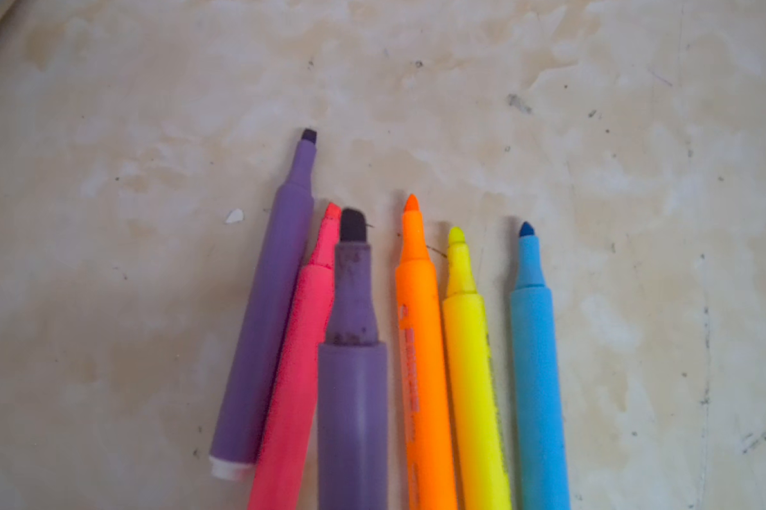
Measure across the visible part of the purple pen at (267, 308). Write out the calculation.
Actual span ≈ 12.1 cm
Edges: (227, 478), (311, 130)
Span in the image = √((311 - 227)² + (478 - 130)²) = 358 px
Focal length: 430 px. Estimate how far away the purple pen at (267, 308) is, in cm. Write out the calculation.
Depth = focal length × actual span / span in the image = 430 × 12.1 / 358 = 14.5 cm
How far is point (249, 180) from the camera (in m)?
0.17
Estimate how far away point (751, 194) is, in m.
0.18
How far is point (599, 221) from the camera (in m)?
0.17
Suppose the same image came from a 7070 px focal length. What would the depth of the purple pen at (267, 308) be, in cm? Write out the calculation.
Depth = focal length × actual span / span in the image = 7070 × 12.1 / 358 = 239.0 cm
